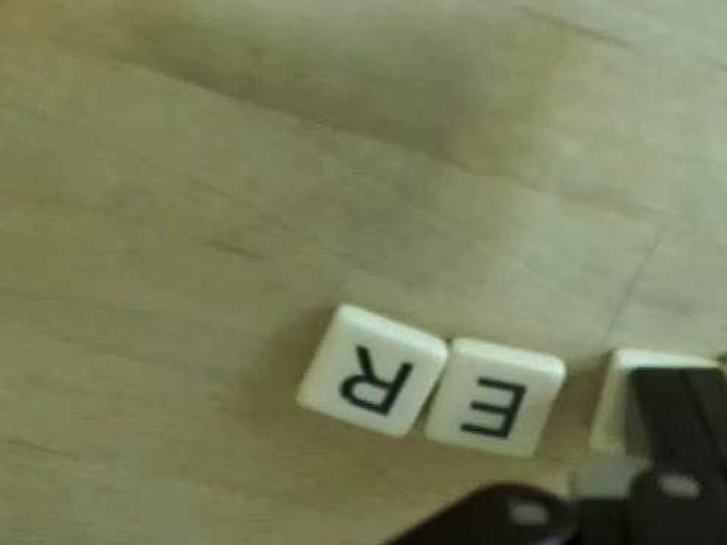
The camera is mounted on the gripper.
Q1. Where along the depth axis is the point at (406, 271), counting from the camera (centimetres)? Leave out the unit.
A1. 16.2

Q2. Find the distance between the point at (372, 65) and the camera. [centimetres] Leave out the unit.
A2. 14.5

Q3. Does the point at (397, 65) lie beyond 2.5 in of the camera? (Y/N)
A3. Y

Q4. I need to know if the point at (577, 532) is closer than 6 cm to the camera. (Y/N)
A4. N

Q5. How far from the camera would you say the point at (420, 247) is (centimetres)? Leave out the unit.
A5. 15.9

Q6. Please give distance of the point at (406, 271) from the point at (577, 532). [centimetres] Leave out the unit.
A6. 5.4

